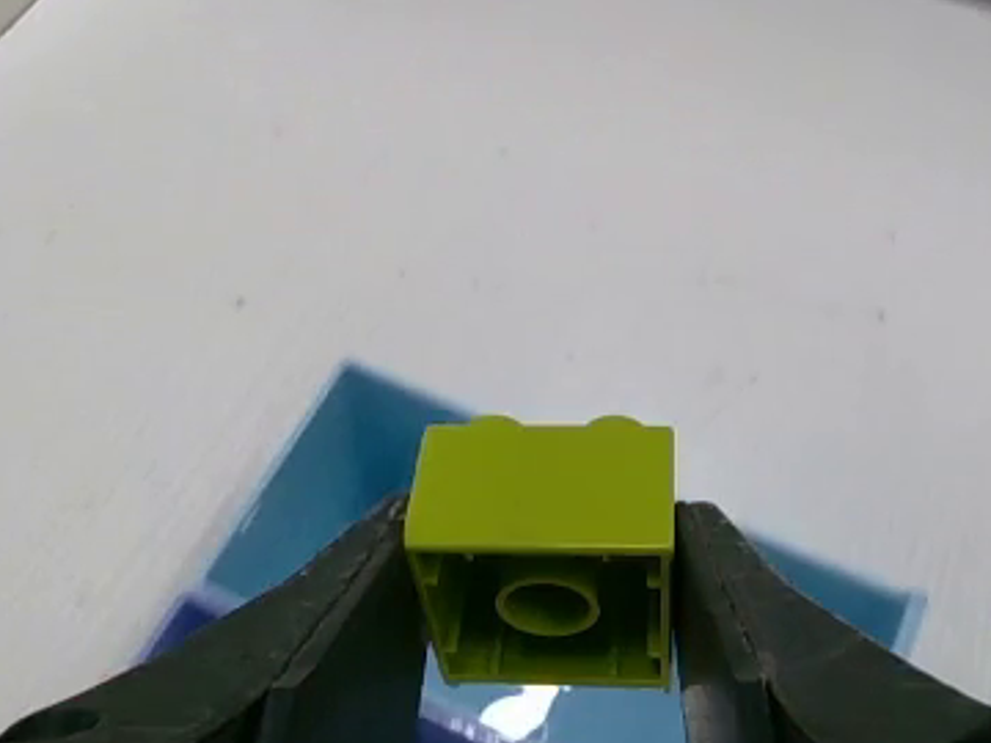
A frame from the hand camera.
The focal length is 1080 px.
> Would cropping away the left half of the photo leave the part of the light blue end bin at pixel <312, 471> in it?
no
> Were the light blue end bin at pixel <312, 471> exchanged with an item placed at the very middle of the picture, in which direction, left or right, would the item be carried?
left
